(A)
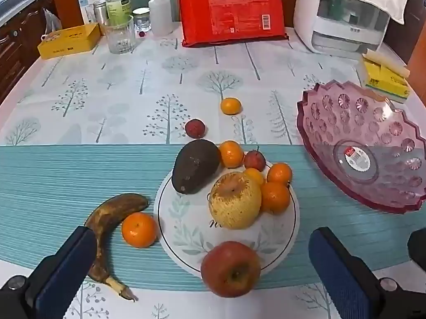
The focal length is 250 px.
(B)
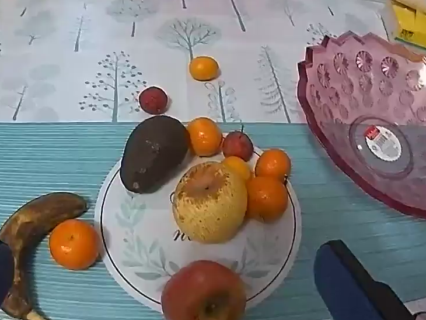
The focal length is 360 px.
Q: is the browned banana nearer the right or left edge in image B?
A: Left.
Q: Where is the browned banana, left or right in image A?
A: Left.
